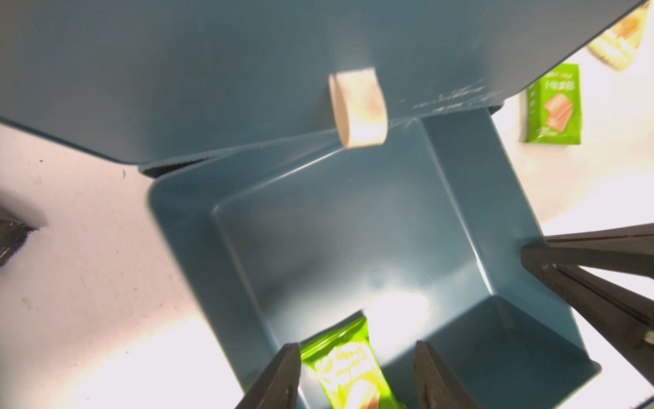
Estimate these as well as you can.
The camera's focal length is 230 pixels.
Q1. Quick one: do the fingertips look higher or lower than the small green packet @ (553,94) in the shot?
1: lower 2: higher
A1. 1: lower

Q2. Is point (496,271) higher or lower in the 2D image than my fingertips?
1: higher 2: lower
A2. 1: higher

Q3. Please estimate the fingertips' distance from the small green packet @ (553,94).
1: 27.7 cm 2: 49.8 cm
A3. 1: 27.7 cm

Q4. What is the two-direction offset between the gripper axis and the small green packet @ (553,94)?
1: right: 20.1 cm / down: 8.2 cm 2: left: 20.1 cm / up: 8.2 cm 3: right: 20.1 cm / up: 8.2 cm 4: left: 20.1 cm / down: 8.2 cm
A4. 3: right: 20.1 cm / up: 8.2 cm

